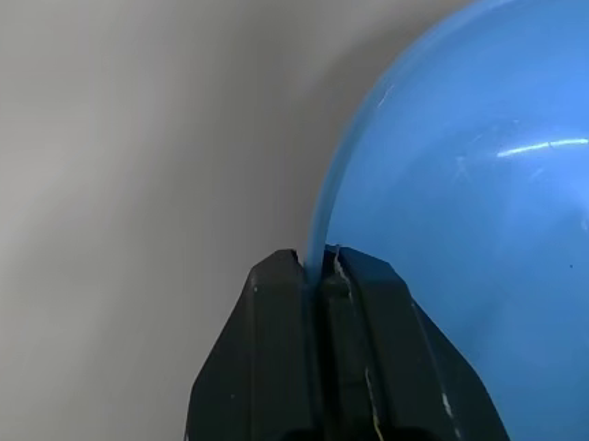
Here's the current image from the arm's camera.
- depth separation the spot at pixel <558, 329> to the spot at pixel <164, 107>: 1.0 in.
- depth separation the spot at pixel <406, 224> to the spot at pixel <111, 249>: 1.3 in.
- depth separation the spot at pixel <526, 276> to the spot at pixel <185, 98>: 1.2 in.
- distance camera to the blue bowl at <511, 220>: 5.2 in.
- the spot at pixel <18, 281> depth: 5.9 in.
